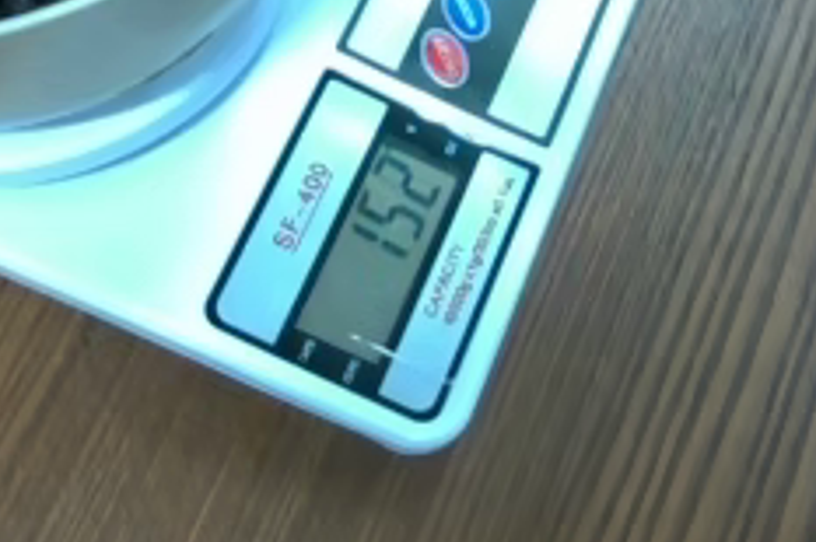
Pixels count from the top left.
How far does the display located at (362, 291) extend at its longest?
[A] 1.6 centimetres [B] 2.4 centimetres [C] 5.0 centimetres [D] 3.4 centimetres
[C]
